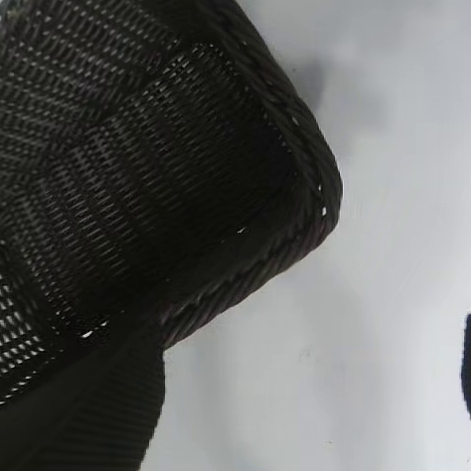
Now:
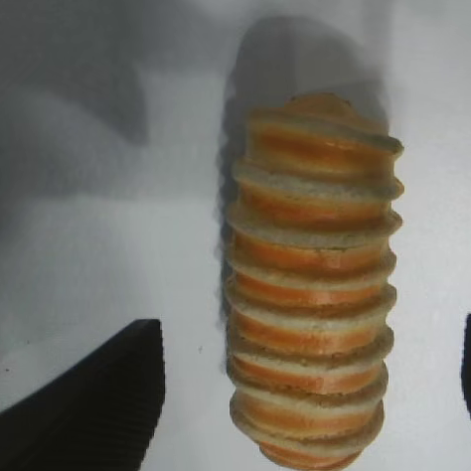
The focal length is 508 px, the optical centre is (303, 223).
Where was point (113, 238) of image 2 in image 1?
[435, 373]
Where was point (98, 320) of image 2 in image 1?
[413, 421]
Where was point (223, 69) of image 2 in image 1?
out of view
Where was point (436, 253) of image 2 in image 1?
out of view
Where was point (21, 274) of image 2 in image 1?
[376, 383]
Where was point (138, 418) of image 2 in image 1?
on the gripper
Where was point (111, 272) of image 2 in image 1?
[429, 393]
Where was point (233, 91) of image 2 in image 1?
out of view
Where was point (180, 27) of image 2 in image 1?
out of view
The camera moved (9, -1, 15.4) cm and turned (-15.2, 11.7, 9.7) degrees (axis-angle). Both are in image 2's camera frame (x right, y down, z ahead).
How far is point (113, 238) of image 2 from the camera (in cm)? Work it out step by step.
Match in image 1: (435, 373)
Lens distortion: small
With the camera's turn undone = (435, 373) rotated by (15.2, -11.7, -9.7) degrees = (336, 218)
Parallax in x = 336 - 113 = 223 px
Pixels from centre = 336 - 303 = 33 px
Depth = (focal length · move right - pixels from centre · move ahead) / parallax = (508 · 9 - 33 · 15.4) / 223 = (4572 - 508.2) / 223 = 4063.8 / 223 = 18.2 cm
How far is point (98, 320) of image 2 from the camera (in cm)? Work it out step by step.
Match in image 1: (413, 421)
Lens distortion: small
With the camera's turn undone = (413, 421) rotated by (15.2, -11.7, -9.7) degrees = (322, 264)
Parallax in x = 322 - 98 = 224 px
Pixels from centre = 322 - 303 = 19 px
Depth = (focal length · move right - pixels from centre · move ahead) / parallax = (508 · 9 - 19 · 15.4) / 224 = (4572 - 292.6) / 224 = 4279.4 / 224 = 19.1 cm
